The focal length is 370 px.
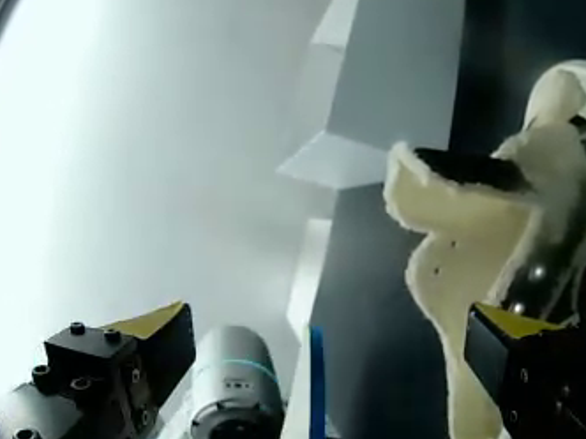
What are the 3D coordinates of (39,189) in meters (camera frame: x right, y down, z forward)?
(-1.132, -0.099, 1.383)

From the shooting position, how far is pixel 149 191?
1.47 meters

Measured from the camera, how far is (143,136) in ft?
4.77

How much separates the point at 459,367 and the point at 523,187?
0.12 metres

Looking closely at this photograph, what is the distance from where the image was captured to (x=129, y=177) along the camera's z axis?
1.45 metres

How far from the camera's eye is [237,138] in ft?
4.98

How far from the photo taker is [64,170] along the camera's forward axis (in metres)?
1.40

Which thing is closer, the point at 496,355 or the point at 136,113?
the point at 496,355

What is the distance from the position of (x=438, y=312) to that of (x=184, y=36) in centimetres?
162.1

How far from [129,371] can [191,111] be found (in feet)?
5.02

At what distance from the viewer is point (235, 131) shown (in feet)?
4.97

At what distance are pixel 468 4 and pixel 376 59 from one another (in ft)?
0.53

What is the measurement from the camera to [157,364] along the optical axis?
0.315 feet

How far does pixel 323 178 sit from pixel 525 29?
447 mm

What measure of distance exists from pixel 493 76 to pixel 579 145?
21.7 cm

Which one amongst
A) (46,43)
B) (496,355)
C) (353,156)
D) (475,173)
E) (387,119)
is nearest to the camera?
(496,355)

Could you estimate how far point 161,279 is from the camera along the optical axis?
1.48 meters

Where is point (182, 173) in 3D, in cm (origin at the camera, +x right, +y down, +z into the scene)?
(-45.7, -18.1, 148.8)

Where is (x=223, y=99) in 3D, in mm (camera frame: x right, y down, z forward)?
(-301, -498, 1499)

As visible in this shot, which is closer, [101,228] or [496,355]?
[496,355]

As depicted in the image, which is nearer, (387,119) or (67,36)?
(387,119)

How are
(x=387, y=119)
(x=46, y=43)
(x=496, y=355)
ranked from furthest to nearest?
1. (x=46, y=43)
2. (x=387, y=119)
3. (x=496, y=355)

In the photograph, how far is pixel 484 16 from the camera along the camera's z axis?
33.6 cm
